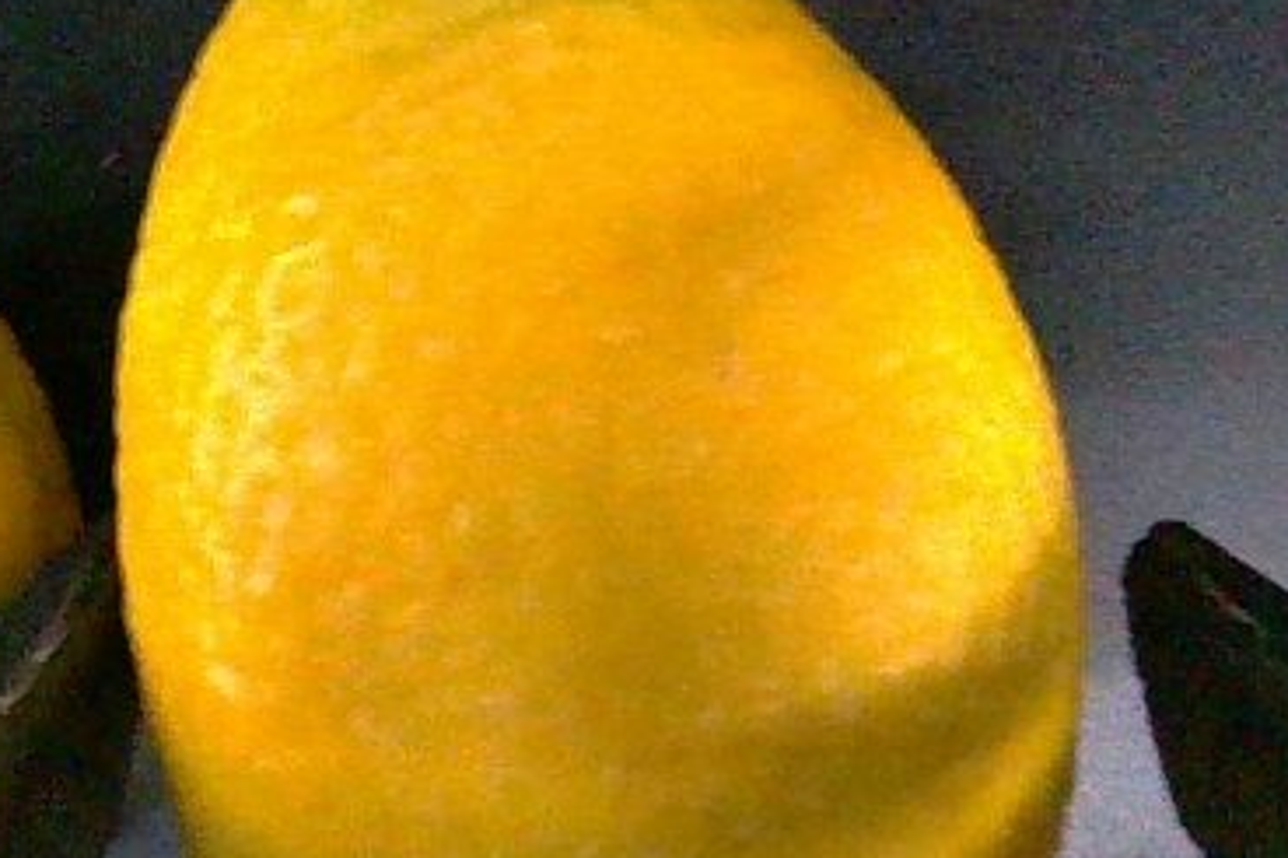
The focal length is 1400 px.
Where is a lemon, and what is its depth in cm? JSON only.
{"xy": [596, 502], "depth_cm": 6.9}
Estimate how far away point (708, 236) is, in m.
0.071
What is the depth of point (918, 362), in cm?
7.5
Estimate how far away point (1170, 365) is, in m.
0.137
